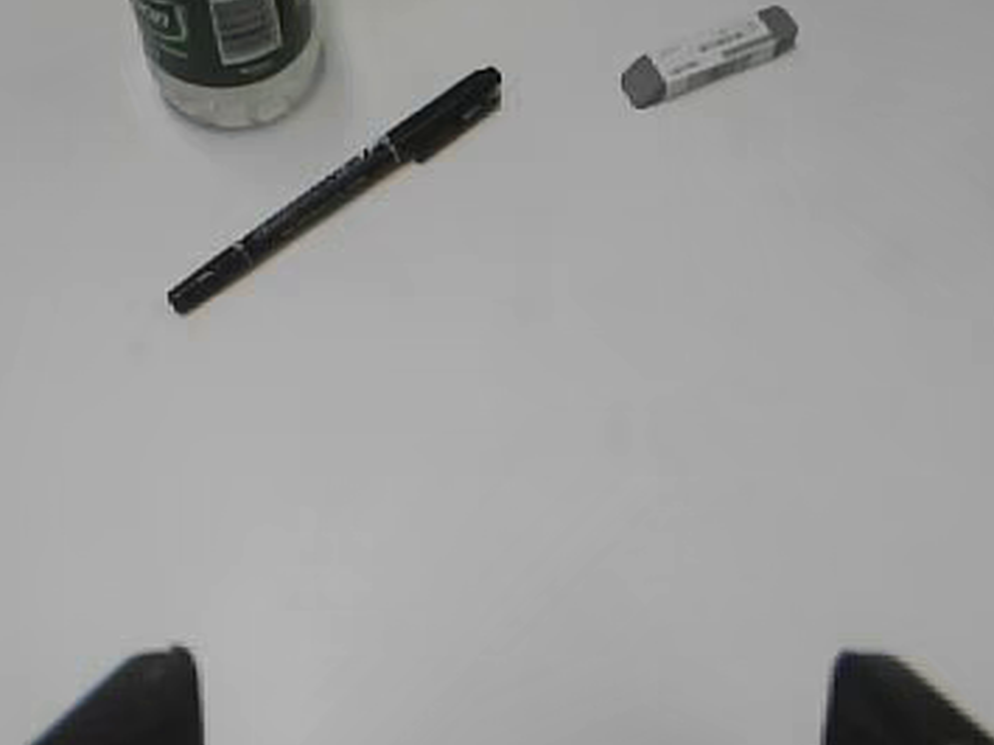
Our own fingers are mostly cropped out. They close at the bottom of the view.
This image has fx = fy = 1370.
Query: I need the approach-axis distance from the fingertips to the black pen at pixel <469, 96>. Round it. Write numbers in words.
Result: thirty-eight centimetres
